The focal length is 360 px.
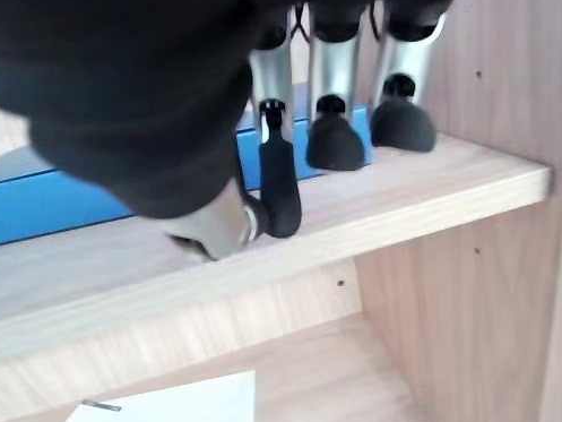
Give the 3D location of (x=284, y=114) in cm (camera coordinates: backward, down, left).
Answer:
(-14.0, -3.7, -0.1)

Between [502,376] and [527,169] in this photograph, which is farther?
[502,376]

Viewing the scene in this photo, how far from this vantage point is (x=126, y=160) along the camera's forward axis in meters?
0.058

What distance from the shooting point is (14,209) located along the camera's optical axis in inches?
7.49

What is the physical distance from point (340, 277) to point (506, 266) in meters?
0.309

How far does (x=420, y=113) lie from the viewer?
0.124 metres

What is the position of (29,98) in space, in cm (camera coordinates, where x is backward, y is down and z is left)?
(-4.8, -1.5, 3.5)

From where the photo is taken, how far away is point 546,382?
0.225 metres

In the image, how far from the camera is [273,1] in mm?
56

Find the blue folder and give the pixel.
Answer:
(25, 205)

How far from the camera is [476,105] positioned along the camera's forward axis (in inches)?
8.69

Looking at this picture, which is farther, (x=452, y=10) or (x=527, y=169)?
(x=452, y=10)

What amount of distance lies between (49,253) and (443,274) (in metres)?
0.285

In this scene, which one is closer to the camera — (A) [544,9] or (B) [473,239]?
(A) [544,9]

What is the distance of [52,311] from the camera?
13.7 centimetres

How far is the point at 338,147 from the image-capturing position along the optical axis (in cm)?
13.3

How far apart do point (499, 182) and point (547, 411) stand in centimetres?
15.5

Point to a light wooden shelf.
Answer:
(420, 188)

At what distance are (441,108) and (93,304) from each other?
235 millimetres
